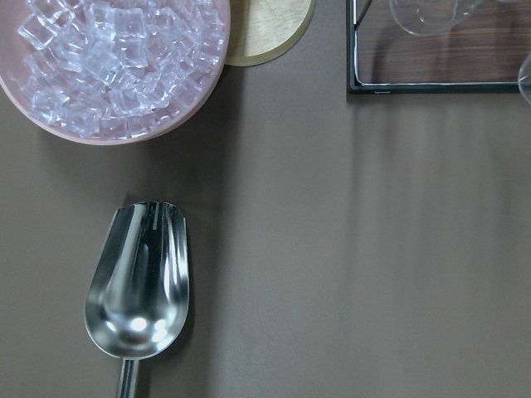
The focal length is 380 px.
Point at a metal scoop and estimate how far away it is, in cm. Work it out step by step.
Pixel: (138, 292)
Edge pixels: (119, 357), (170, 205)
Apparent size = sqrt((170 - 119)^2 + (357 - 205)^2) = 160 px
Physical size: about 14.9 cm
Distance from the camera = focal length * physical size / apparent size = 380 * 14.9 / 160 = 35.4 cm
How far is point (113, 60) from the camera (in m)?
0.337
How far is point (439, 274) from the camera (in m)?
0.391
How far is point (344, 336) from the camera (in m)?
0.392
